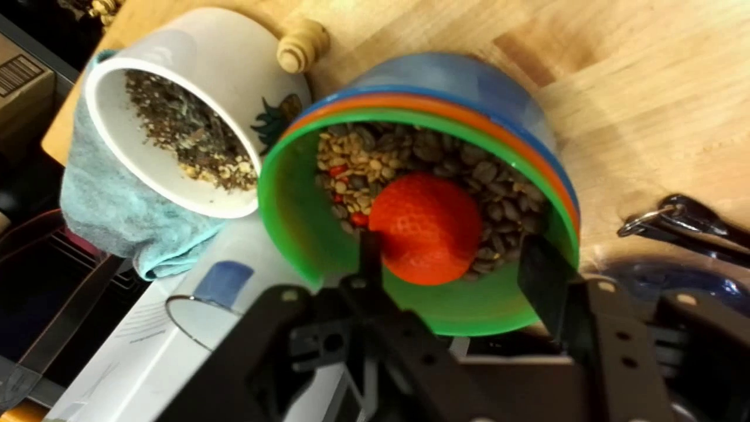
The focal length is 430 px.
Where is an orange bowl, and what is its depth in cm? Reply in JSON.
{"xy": [404, 101], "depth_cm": 11.5}
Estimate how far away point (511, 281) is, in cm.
17.6
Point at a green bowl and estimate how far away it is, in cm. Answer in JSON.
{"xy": [302, 211], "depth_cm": 18.8}
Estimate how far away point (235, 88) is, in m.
0.16
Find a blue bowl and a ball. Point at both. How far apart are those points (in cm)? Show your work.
Blue bowl: pixel (469, 77), depth ~ 13.9 cm
Ball: pixel (427, 228), depth ~ 15.4 cm
Gap in the image plane ~ 5.1 cm
Depth gap = 15.4 - 13.9 = 1.5 cm
Total distance = sqrt(gap in the image plane**2 + depth gap**2) = sqrt(5.1**2 + 1.5**2) = 5.3 cm
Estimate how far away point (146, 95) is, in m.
0.20
